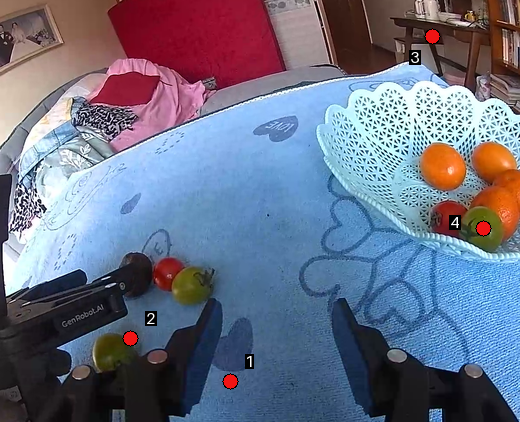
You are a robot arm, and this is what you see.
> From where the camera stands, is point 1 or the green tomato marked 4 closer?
green tomato marked 4
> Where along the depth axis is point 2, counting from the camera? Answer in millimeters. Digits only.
183
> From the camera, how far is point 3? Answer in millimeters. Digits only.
1794
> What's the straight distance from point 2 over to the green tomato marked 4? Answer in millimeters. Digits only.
258
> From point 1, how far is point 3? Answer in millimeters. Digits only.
2990
